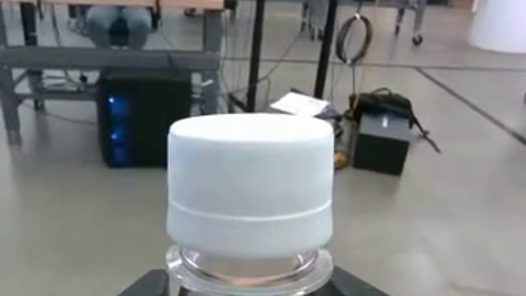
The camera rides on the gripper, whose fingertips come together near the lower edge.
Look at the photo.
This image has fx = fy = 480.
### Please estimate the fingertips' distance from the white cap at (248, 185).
Measured from the fingertips, the white cap at (248, 185) is 2.7 centimeters away.

